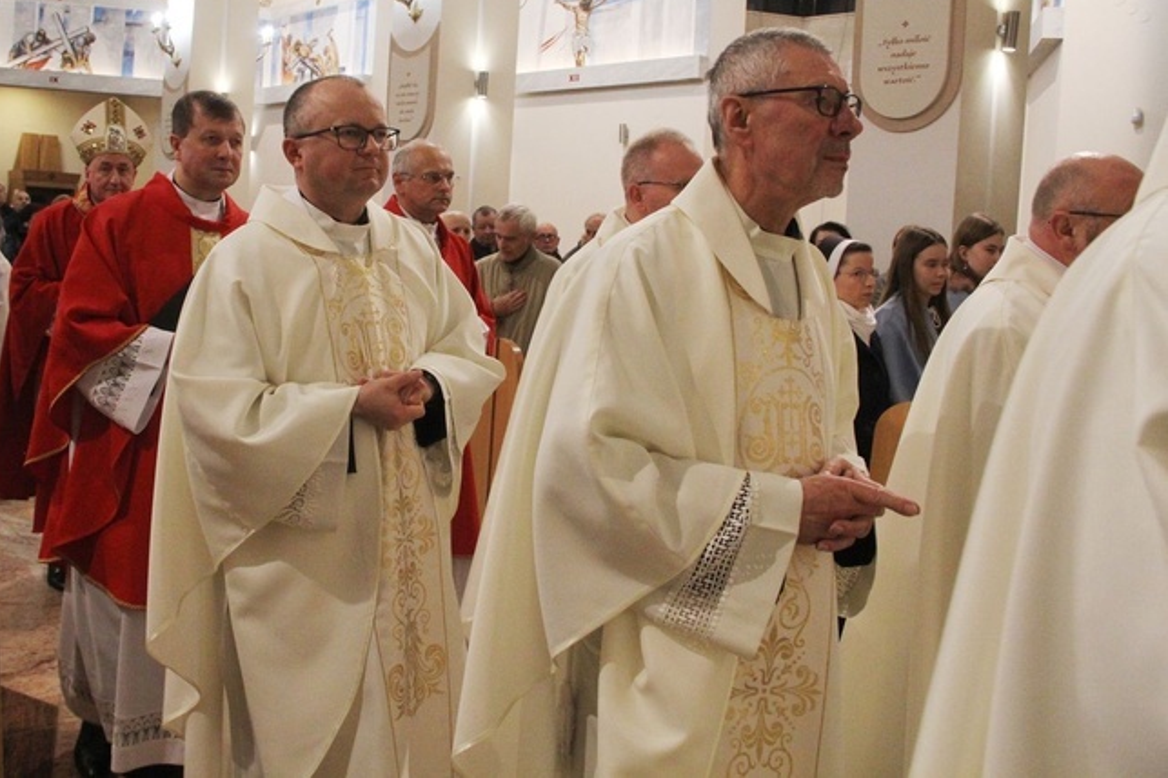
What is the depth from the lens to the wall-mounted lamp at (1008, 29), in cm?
701.2
